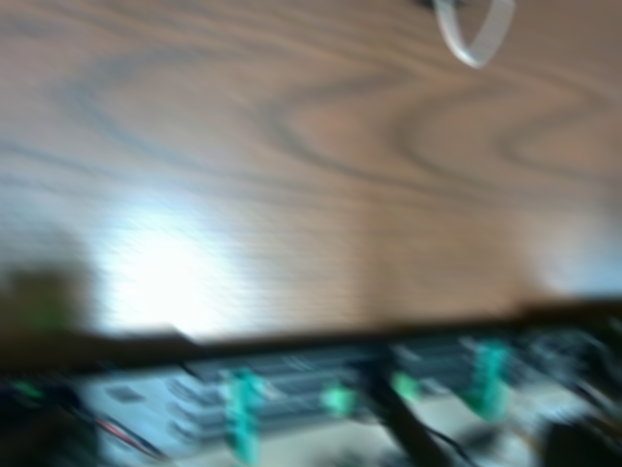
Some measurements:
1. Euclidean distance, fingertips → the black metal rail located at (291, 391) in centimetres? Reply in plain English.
From the end effector fingertips to the black metal rail located at (291, 391) it is 29.0 centimetres.
